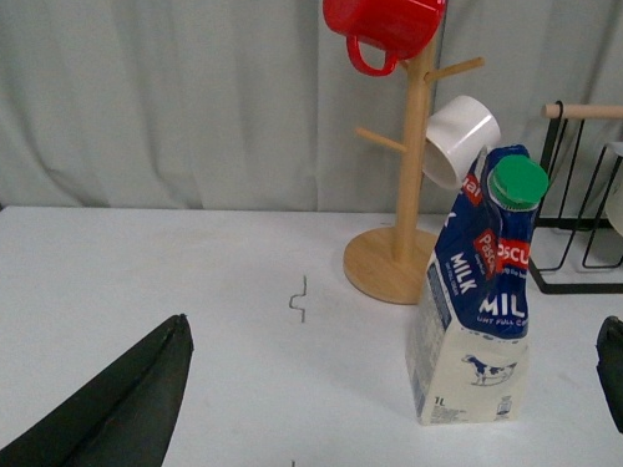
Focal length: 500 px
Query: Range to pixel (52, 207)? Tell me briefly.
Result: About 665 millimetres.
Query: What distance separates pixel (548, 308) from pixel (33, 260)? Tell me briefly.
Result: My estimate is 550 millimetres.
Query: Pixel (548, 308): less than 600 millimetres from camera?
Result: Yes.
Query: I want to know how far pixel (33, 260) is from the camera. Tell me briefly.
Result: Estimated at 565 millimetres.
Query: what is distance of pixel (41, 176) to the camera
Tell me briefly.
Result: Estimated at 622 millimetres.
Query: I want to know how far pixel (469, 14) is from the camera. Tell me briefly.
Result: About 456 millimetres from the camera.
